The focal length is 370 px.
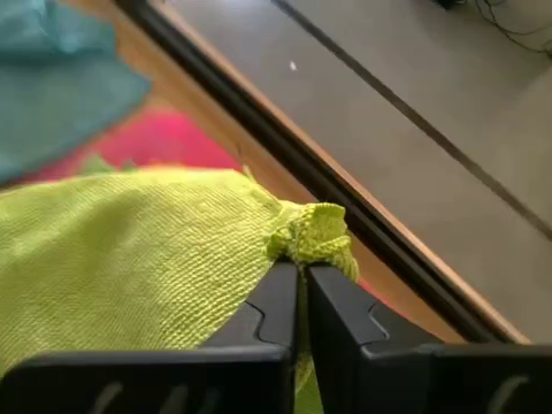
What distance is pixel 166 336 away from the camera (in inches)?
4.24

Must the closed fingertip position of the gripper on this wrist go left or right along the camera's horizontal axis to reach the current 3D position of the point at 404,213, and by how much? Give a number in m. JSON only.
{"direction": "right", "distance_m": 0.489}

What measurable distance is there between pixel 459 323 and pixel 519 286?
1.425m

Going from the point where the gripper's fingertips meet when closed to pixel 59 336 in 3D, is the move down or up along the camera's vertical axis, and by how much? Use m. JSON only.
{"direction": "down", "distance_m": 0.030}

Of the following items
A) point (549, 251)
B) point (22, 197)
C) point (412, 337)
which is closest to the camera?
point (412, 337)

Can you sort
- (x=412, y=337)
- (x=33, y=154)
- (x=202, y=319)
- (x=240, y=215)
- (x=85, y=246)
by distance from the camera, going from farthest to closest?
(x=33, y=154)
(x=85, y=246)
(x=240, y=215)
(x=202, y=319)
(x=412, y=337)

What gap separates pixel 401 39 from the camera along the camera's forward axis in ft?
6.566

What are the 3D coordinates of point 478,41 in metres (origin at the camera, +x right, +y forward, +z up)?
(1.189, 2.201, 0.968)

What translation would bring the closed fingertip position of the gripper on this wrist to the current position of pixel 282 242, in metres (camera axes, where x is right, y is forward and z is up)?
(-0.006, -0.004, 0.009)

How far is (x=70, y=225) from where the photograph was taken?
153 millimetres

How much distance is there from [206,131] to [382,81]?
5.453 feet

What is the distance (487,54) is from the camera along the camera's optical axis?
7.102 feet

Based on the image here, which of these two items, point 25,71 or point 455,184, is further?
point 455,184

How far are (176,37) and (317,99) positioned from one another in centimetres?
132.5

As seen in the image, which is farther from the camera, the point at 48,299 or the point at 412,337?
the point at 48,299

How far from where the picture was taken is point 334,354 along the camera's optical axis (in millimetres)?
72

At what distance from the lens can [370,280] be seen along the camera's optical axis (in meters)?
0.287

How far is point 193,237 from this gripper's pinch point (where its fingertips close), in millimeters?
38

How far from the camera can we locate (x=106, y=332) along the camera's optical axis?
131 millimetres

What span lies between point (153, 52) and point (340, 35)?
1.734m

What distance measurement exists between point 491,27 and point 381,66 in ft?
3.389

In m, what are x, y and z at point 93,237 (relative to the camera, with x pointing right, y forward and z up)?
(-0.074, 0.150, -0.012)

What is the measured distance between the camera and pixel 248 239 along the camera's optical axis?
0.382 feet

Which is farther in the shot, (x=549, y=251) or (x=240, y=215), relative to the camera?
(x=549, y=251)

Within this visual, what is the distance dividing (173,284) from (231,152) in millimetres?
218

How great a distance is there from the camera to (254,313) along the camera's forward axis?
2.75 inches

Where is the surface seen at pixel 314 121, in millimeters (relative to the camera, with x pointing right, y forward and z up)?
(158, 1546, 354)
